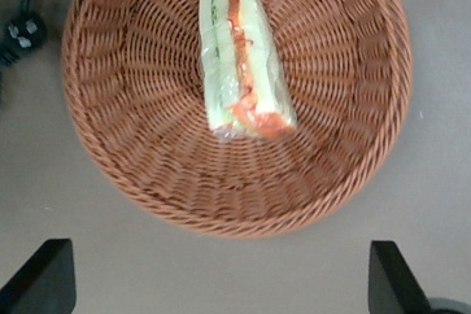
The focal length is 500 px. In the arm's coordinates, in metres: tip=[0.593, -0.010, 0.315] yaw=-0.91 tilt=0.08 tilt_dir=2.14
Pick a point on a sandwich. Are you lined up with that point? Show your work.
Sandwich: pixel (243, 56)
Spot straight below the gripper: (266, 118)
Gap right in the picture ≈ -0.019 m
Gap up in the picture ≈ 0.041 m
Picture right, in the arm's axes = (cos(yaw), sin(yaw)) = (cos(-0.91), sin(-0.91)) = (0.614, -0.790)
Picture up, in the arm's axes = (-sin(yaw), cos(yaw)) = (0.790, 0.614)
Move = gap right × picture right + gap up × picture up = -0.019 × (0.614, -0.790) + 0.041 × (0.790, 0.614) = (0.021, 0.040) m
Goal = tip + move = (0.593, -0.010) + (0.021, 0.040) = (0.614, 0.030) m
Length of the move = √(0.021² + 0.040²) = 0.045 m
Lined up (within 0.02 m)? 0.045 ≥ 0.02, so no
